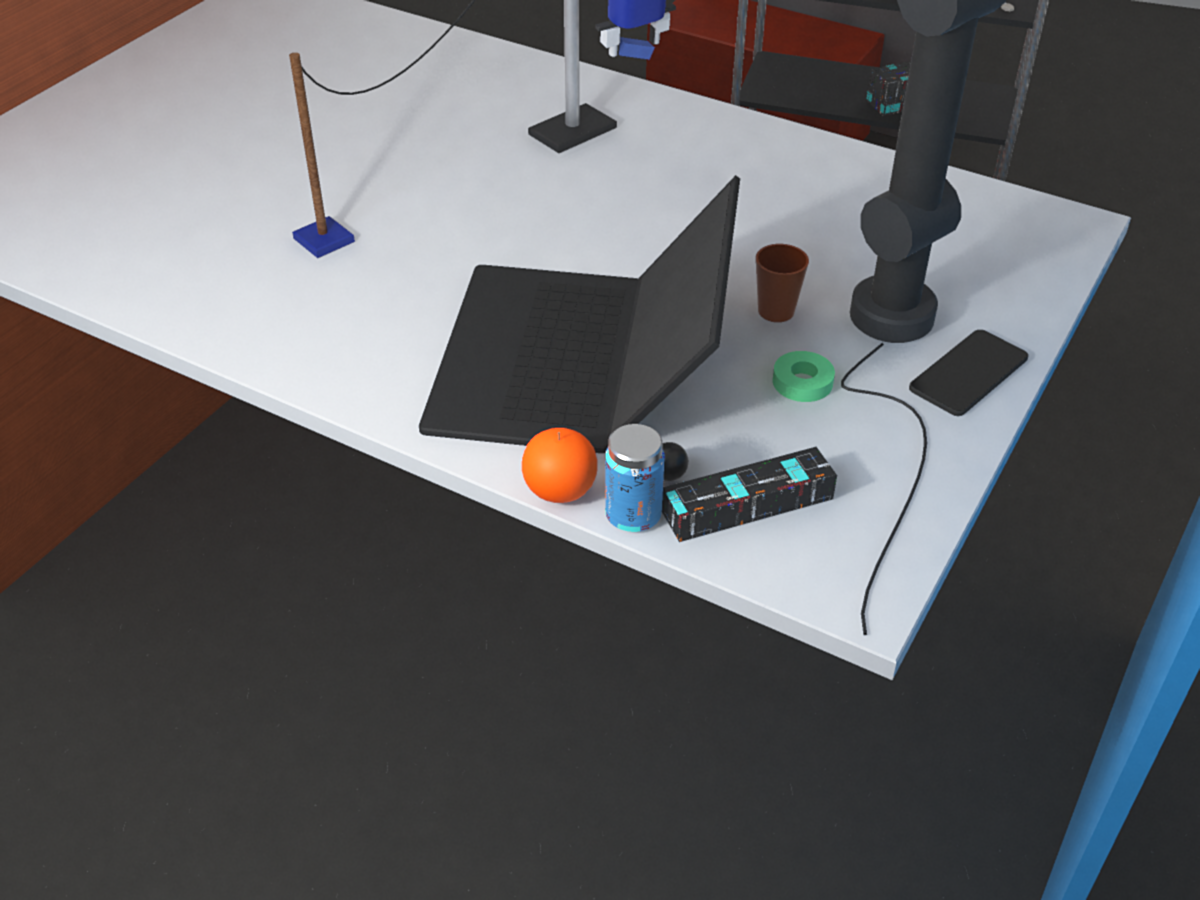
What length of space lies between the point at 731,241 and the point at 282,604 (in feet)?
4.045

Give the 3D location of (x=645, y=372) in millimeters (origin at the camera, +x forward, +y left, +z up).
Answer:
(1544, -51, 87)

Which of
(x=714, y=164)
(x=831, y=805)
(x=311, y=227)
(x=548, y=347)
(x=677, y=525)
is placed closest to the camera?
(x=677, y=525)

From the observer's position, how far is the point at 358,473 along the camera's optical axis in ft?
8.730

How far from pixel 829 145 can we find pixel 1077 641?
0.979 m

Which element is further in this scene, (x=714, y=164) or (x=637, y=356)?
(x=714, y=164)

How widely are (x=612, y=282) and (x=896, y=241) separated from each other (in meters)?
0.368

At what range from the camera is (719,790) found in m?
2.148

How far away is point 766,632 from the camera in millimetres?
2379

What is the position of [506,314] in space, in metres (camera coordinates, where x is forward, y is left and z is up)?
(1.708, 0.116, 0.169)

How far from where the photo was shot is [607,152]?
201.0 centimetres

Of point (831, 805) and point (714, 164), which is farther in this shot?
point (831, 805)

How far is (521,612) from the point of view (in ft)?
7.902

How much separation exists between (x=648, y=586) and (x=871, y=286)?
900 mm

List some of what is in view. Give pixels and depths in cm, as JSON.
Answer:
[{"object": "phone", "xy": [968, 372], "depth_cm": 163.6}]

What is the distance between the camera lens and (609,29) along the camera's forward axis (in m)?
1.843

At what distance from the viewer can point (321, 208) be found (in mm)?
1801

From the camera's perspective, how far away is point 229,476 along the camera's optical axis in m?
2.653
